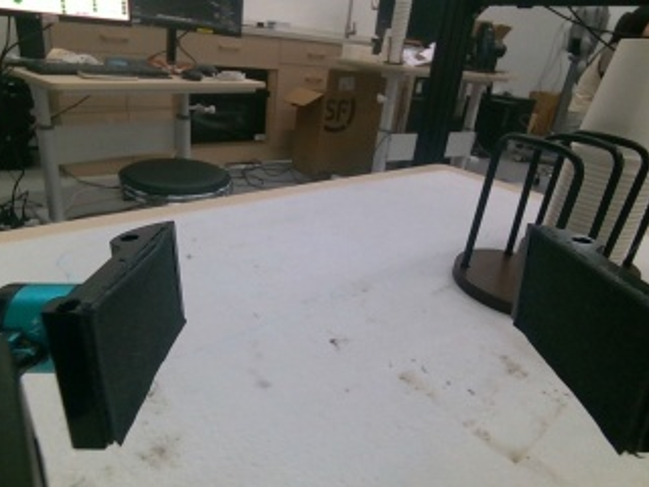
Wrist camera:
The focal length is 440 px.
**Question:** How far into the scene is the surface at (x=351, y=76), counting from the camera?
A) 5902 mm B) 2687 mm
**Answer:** B

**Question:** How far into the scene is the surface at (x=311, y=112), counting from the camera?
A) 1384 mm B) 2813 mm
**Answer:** B

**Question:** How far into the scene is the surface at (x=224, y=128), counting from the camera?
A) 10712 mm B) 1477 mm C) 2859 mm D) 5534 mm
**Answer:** C

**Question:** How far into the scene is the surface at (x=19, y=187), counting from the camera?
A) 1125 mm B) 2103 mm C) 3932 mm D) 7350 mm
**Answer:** B

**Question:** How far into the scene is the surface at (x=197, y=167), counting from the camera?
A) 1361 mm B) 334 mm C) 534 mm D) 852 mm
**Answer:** A

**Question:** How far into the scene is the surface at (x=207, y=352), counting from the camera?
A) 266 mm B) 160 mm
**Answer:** A

